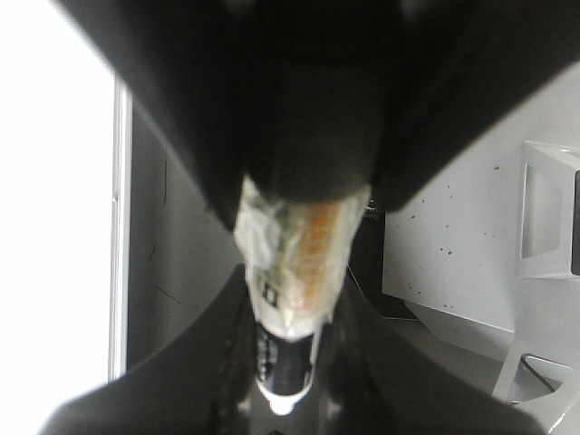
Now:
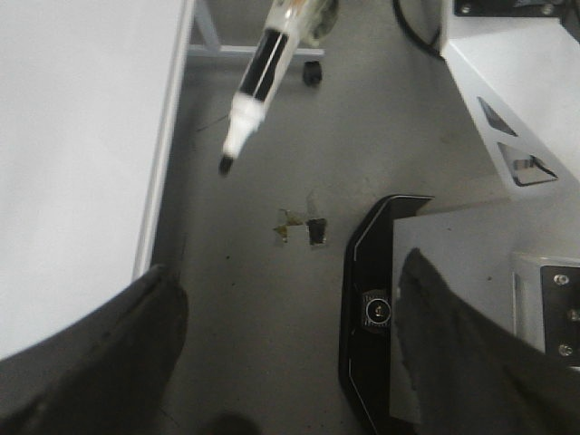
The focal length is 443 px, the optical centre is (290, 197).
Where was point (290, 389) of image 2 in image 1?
hidden
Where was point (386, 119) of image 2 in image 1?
out of view
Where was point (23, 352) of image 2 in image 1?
on the gripper
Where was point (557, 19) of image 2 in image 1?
out of view
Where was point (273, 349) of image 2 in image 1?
hidden
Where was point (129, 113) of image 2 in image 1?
out of view
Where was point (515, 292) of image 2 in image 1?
[525, 184]
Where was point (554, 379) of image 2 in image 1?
on the gripper
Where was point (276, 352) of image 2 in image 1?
hidden
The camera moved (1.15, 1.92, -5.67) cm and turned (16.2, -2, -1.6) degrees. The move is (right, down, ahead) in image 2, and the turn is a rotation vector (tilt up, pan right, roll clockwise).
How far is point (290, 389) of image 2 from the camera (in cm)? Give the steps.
Match in image 1: hidden, so can't triangulate
Depth ≈ 103.8 cm
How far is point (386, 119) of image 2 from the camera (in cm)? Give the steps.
Match in image 1: out of view, so can't triangulate
Depth ≈ 120.0 cm
